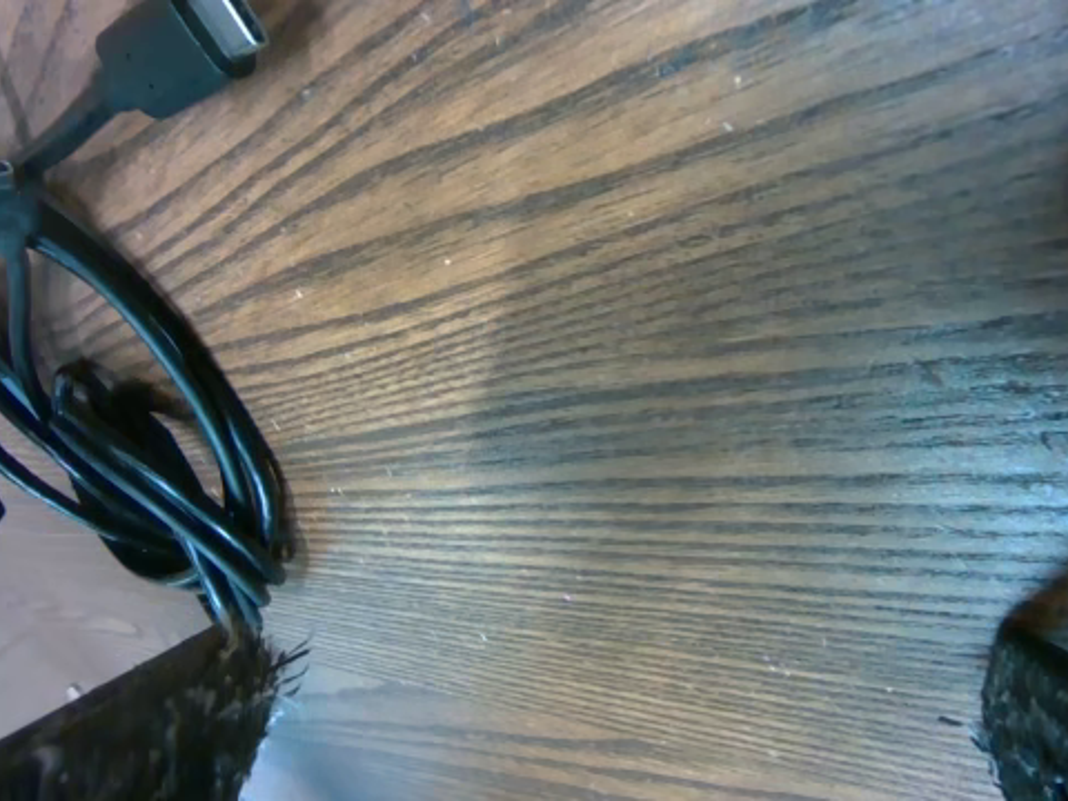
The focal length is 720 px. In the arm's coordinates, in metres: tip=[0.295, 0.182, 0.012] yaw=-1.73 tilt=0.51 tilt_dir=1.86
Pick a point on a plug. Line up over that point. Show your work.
Plug: at (181, 45)
Spot straight below the gripper: (712, 536)
Offset right in the image ≈ -0.081 m
Offset up in the image ≈ 0.064 m
Image right, in the arm's axes = (cos(yaw), sin(yaw)) = (cos(-1.73), sin(-1.73)) = (-0.159, -0.987)
Image up, in the arm's axes = (-sin(yaw), cos(yaw)) = (0.987, -0.159)
Move = offset right × image right + offset up × image up = -0.081 × (-0.159, -0.987) + 0.064 × (0.987, -0.159) = (0.076, 0.070) m
Target = tip + move = (0.295, 0.182) + (0.076, 0.070) = (0.371, 0.252) m
Distance to move = √(0.076² + 0.070²) = 0.103 m
Lined up before moving (within 0.02 m)? 0.103 ≥ 0.02, so no
